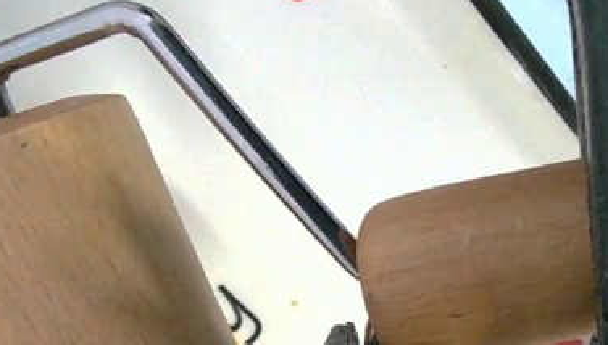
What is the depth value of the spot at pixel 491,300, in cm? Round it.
about 10 cm

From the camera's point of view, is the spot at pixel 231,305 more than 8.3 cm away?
yes

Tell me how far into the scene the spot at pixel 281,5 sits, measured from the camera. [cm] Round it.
about 20 cm

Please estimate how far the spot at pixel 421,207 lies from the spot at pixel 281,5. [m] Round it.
about 0.11 m

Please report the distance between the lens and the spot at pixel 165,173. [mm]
about 175 mm

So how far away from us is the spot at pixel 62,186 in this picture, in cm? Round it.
about 11 cm

